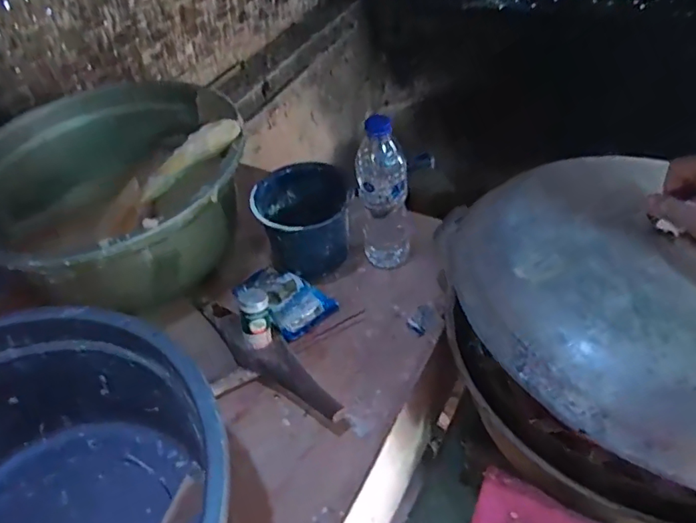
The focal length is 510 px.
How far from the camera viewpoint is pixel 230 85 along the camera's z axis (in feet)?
4.793

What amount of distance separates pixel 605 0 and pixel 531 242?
143.7cm

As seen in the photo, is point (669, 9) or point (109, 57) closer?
point (109, 57)

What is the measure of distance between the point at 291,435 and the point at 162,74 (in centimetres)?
99.8

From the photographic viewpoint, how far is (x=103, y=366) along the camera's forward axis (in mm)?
560

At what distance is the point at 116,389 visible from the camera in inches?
22.99

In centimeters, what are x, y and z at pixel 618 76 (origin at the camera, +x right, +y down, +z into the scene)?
(86.2, -59.0, 168.7)

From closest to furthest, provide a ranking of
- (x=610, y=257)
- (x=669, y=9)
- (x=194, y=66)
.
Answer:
(x=610, y=257), (x=194, y=66), (x=669, y=9)

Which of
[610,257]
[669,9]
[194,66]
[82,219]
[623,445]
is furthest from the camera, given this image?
[669,9]

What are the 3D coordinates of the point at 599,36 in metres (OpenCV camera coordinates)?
(0.784, -0.703, 1.650)

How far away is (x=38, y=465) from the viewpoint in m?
0.589

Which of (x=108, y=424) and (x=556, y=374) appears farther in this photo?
(x=108, y=424)

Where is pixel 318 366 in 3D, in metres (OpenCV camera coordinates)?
(-0.038, 0.135, 0.653)

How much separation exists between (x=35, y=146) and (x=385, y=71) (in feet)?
4.480

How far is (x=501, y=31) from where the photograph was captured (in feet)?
5.603

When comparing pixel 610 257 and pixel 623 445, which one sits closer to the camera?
pixel 623 445

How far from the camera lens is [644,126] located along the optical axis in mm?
1718

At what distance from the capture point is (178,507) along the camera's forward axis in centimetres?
40.5

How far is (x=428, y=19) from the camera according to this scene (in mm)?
1783

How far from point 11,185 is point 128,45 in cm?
45.3

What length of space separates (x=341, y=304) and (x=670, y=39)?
1.486m

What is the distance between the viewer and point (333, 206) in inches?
31.72

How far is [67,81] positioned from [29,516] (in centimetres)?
81.7
